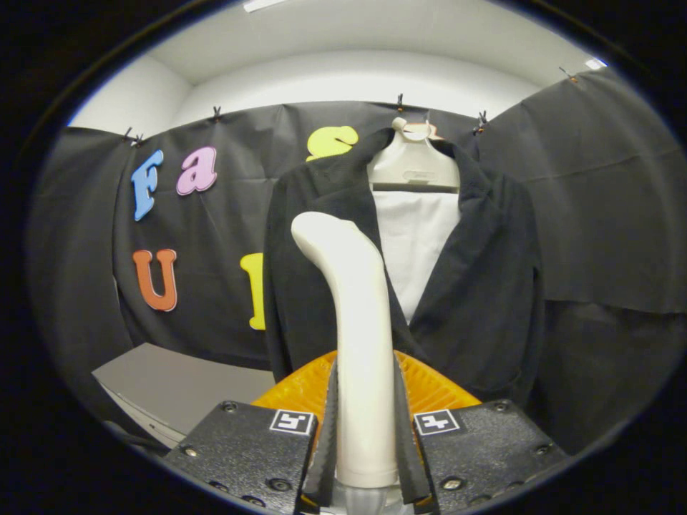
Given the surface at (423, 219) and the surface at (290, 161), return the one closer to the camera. the surface at (423, 219)
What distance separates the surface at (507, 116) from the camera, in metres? 0.508 m
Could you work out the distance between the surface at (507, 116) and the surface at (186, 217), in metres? 1.284 m
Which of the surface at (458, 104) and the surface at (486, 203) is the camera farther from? the surface at (458, 104)
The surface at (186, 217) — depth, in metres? 0.732 m
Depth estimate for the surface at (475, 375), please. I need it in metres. 0.228 m
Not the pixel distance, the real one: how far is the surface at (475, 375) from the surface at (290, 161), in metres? 0.848 m
